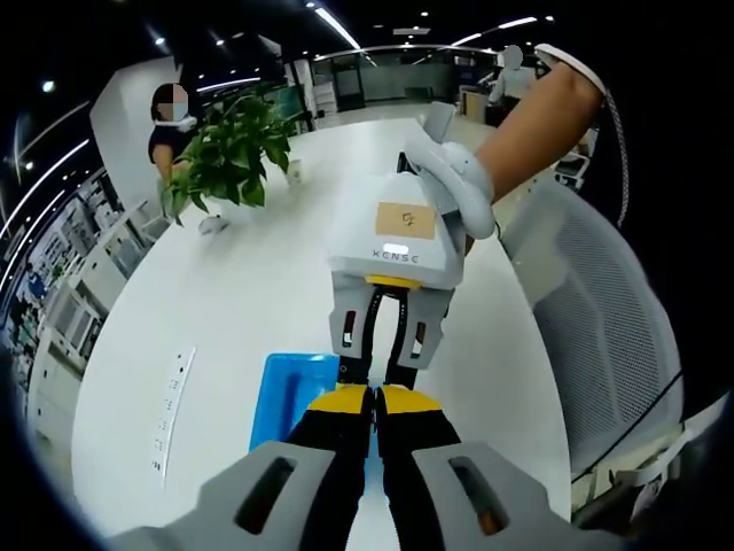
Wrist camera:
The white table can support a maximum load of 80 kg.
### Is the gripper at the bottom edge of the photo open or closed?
The gripper at the bottom edge appears to be closed.

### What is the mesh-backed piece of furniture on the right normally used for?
Sitting on

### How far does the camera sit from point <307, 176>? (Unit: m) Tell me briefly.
Roughly 0.792 metres from the viewpoint.

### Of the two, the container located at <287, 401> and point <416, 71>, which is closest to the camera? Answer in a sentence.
The container located at <287, 401> is closest.

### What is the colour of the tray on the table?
The tray is blue.

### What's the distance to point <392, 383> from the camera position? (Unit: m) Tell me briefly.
Depth: 0.162 metres.

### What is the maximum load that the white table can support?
The white table can support a maximum load of 80 kg.

